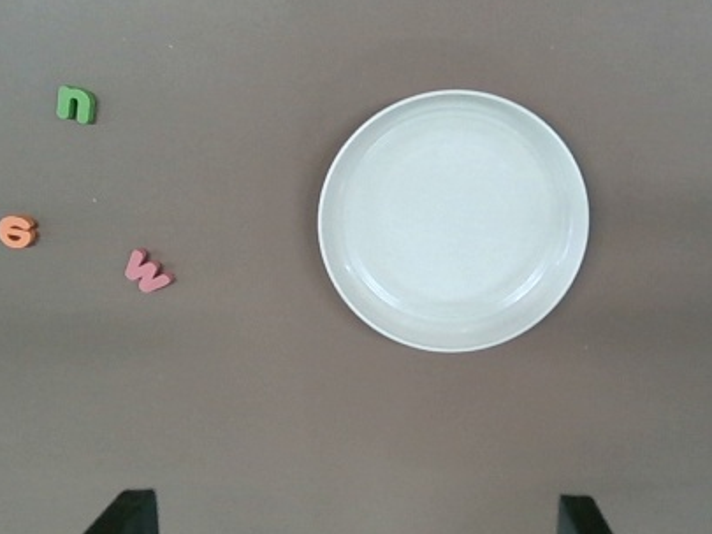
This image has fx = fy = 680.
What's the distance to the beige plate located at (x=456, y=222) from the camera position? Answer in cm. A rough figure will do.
52 cm.
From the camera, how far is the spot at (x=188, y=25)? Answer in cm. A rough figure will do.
49 cm.
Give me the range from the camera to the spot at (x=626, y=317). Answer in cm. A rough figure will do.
53 cm.
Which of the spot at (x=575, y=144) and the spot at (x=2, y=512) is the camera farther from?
The spot at (x=2, y=512).
